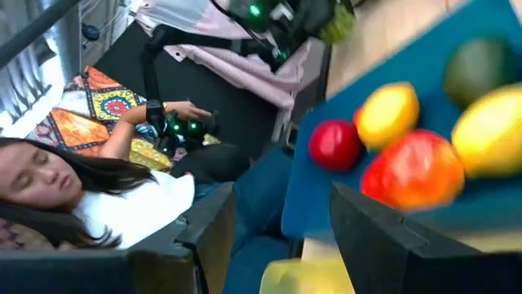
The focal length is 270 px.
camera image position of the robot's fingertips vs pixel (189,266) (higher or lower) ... Higher
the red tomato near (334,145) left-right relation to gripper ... Right
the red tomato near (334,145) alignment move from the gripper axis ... 7 centimetres to the right, then 5 centimetres down
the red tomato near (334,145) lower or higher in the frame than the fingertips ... Higher
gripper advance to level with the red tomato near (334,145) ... 19 centimetres
